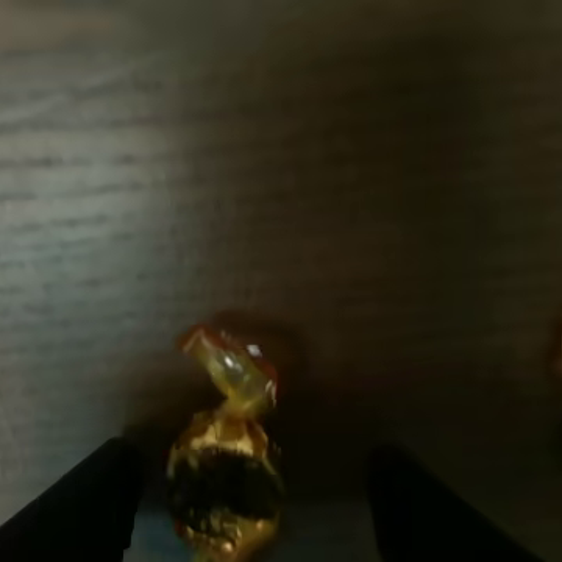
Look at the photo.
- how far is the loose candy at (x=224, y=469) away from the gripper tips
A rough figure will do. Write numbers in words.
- Sixteen millimetres.
